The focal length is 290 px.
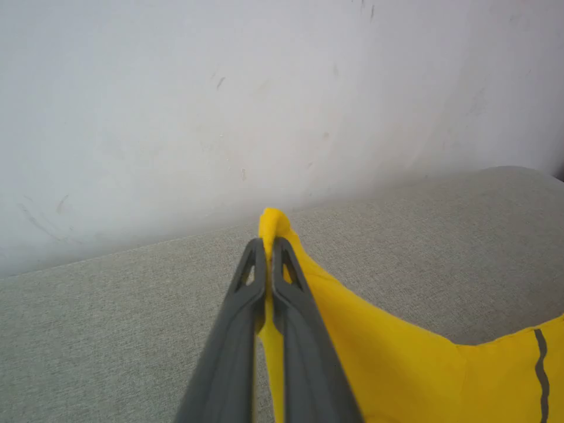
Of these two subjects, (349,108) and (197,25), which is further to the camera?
(349,108)

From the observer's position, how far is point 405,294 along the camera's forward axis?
0.270 meters

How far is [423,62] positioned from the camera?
14.95 inches

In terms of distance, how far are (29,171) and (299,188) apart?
1.130 ft

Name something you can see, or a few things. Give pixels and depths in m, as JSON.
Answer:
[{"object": "pale wall", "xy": [198, 106], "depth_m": 0.322}]

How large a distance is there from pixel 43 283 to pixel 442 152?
601 mm

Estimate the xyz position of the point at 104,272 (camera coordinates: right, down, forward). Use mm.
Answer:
(-167, 58, 271)

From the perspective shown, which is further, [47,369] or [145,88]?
[145,88]

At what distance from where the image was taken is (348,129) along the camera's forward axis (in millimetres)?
418

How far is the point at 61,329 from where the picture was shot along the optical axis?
0.224 meters

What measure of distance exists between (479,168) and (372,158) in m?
0.299

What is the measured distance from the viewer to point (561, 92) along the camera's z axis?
0.524 m

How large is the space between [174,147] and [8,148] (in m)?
0.164

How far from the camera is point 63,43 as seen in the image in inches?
9.48

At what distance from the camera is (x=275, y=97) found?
0.345m

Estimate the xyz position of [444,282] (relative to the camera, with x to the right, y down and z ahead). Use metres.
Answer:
(0.157, 0.069, 0.283)

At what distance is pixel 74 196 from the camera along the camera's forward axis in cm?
34.7

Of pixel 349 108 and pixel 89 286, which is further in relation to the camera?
pixel 349 108
